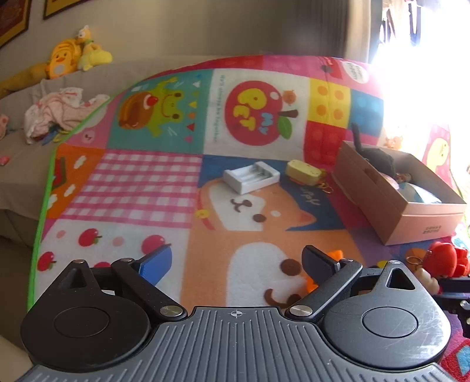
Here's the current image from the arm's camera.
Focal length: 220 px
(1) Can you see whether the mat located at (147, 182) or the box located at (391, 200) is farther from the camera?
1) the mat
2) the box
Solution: 1
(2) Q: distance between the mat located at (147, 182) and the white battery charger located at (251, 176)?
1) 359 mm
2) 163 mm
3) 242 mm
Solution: 2
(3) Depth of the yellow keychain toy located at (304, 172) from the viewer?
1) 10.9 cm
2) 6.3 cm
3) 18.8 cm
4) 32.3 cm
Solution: 4
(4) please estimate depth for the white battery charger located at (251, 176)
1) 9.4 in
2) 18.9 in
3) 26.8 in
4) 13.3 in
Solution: 4
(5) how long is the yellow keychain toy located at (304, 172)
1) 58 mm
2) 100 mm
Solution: 1
